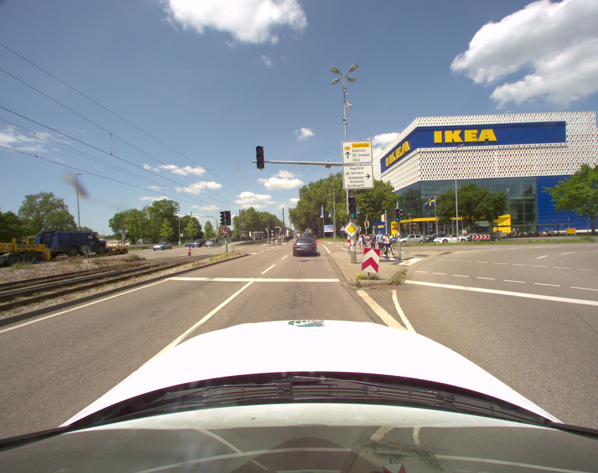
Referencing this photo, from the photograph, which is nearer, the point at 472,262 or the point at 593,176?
the point at 472,262

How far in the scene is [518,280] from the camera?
7600 mm

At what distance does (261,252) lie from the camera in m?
21.3

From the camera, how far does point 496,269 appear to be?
32.7ft

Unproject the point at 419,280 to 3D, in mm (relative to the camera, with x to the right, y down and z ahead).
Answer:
(3936, 1528, 7566)

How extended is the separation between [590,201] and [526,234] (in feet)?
63.9

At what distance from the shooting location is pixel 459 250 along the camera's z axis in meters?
21.3

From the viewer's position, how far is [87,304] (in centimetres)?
513

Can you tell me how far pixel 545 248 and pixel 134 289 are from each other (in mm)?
33433

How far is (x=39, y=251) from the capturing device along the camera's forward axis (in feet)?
71.2

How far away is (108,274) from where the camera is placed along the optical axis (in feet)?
36.2

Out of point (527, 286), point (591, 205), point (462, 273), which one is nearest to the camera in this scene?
point (527, 286)

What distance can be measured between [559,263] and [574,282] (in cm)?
726

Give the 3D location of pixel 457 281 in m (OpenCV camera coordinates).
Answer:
(5.13, 1.53, 7.45)

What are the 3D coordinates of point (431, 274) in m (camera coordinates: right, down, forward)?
(4.95, 1.51, 8.67)

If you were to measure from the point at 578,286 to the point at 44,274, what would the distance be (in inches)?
888

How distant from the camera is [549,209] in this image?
200ft

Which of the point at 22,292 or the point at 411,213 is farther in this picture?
the point at 411,213

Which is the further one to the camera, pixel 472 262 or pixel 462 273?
pixel 472 262

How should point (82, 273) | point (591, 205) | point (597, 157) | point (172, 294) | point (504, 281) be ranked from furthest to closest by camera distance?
point (597, 157) → point (591, 205) → point (82, 273) → point (504, 281) → point (172, 294)

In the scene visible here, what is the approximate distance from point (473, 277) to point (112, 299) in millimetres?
11106

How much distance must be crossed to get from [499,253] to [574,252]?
251 inches

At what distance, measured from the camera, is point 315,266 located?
11392 millimetres
